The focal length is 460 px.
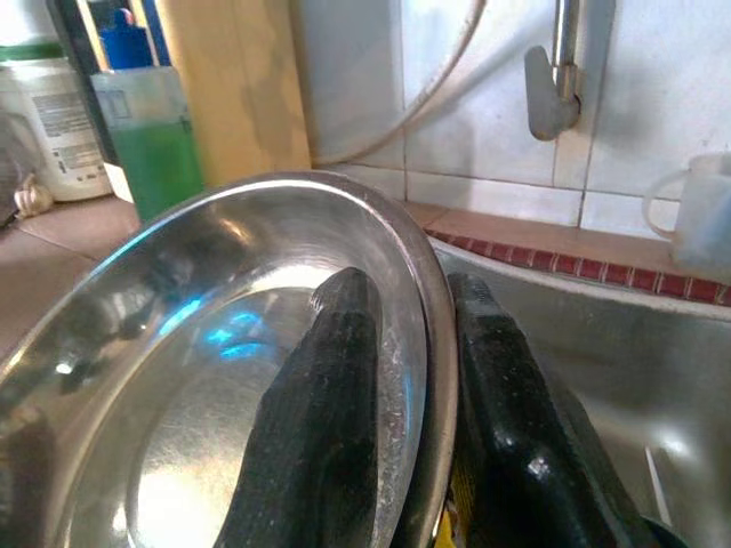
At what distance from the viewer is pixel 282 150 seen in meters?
0.51

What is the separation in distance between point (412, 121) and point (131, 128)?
0.28 metres

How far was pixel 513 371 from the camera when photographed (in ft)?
0.21

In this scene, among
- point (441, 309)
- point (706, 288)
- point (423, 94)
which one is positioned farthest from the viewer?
point (423, 94)

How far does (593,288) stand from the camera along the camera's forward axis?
0.36 meters

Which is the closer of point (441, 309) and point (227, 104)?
point (441, 309)

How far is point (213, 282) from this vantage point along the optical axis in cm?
17.3

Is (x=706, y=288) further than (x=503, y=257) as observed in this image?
No

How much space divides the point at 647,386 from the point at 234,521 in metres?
0.41

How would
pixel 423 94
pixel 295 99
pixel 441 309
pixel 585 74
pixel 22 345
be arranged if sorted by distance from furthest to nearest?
pixel 295 99 → pixel 423 94 → pixel 585 74 → pixel 22 345 → pixel 441 309

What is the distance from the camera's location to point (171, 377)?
0.17 meters

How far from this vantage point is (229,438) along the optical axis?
0.14 metres

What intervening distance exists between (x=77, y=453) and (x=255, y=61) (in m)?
0.40

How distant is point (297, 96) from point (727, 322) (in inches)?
17.44

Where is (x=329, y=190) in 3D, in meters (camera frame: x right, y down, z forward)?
(-0.010, -0.022, 0.131)

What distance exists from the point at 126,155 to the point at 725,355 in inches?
18.20

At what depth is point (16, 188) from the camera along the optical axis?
592mm

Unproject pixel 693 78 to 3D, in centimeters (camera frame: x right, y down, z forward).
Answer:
(25.0, -14.3, 34.9)

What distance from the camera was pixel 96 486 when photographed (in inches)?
5.89

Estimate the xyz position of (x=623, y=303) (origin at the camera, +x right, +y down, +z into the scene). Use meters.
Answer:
(0.198, 0.027, 0.352)

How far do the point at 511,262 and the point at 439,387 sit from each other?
360 mm

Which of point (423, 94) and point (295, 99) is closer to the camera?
point (423, 94)

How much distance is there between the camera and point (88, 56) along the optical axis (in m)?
0.47
